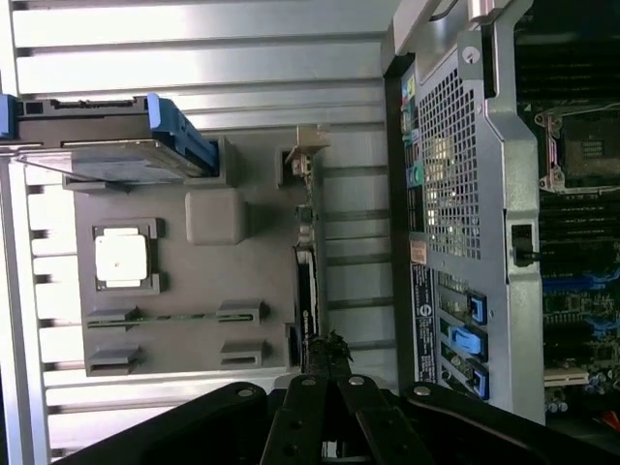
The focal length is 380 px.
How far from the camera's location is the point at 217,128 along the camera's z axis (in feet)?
1.112

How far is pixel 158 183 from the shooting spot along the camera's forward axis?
333 millimetres

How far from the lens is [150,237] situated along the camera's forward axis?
0.324m

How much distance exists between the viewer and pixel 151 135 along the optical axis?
0.185 m

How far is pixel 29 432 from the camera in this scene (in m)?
0.346

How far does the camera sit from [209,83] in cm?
33.8

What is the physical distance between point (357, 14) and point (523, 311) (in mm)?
289

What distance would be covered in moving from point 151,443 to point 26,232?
1.124 feet

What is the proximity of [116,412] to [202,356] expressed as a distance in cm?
9.9

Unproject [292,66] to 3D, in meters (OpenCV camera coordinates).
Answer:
(-0.015, -0.152, 0.339)

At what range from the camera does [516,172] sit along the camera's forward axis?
0.579ft

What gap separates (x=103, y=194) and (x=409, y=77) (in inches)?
10.89

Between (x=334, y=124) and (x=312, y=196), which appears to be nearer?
(x=312, y=196)

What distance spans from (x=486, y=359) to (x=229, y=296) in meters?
0.215

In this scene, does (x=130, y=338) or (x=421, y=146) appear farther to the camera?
(x=130, y=338)

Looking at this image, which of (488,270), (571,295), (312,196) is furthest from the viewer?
(571,295)

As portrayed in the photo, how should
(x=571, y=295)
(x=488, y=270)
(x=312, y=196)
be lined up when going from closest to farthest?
(x=488, y=270) → (x=312, y=196) → (x=571, y=295)

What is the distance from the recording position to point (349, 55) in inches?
13.36

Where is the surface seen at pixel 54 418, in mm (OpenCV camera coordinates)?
(-233, 167, 346)

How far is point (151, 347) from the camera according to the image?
1.105ft

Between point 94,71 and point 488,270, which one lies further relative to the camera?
point 94,71

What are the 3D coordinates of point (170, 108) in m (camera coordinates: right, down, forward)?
(-0.068, -0.063, 0.186)

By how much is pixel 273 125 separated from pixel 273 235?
0.323 feet
